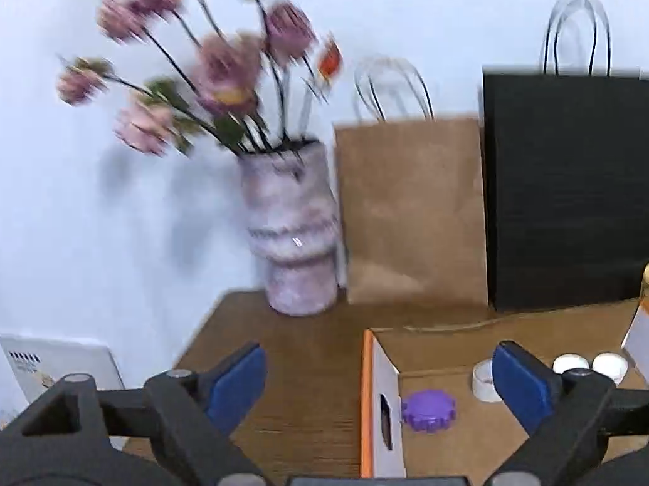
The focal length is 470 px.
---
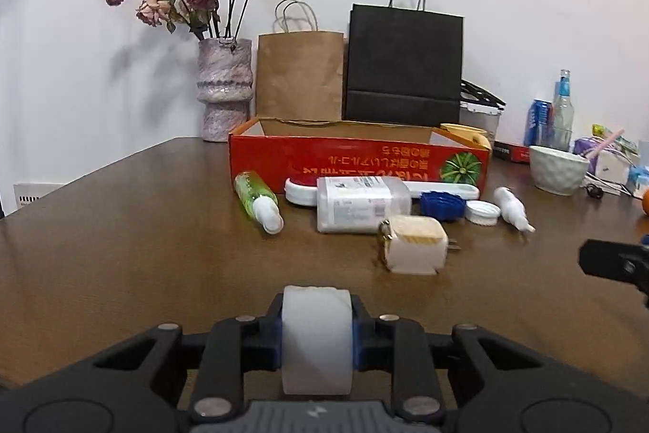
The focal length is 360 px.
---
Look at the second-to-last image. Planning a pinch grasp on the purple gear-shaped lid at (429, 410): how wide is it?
55 millimetres.
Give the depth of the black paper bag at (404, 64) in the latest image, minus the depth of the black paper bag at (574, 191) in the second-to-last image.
118 millimetres.
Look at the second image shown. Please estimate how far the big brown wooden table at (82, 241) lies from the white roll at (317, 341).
273 millimetres.
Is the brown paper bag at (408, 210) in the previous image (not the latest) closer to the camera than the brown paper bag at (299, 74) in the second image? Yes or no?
Yes.
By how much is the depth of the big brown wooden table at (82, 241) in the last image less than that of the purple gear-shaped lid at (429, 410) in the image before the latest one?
160 millimetres.
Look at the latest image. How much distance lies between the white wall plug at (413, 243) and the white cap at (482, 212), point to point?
153 millimetres.
